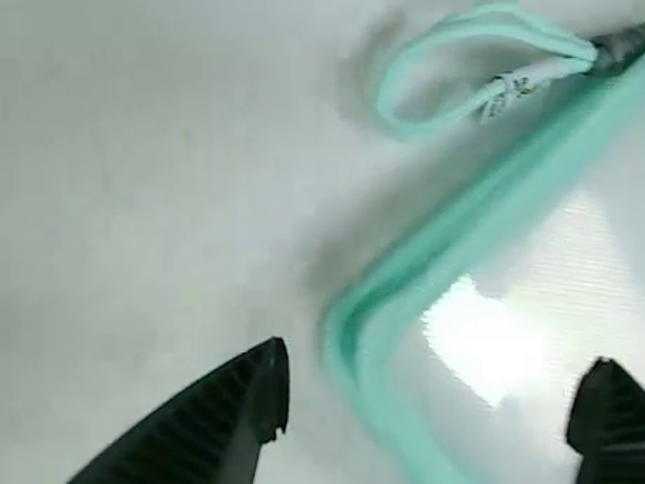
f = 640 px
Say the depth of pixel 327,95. ~22.8 cm
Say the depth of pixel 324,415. ~22.5 cm
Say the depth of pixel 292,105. ~22.5 cm
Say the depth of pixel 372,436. ~22.9 cm
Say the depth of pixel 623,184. ~24.8 cm
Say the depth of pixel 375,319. ~21.9 cm
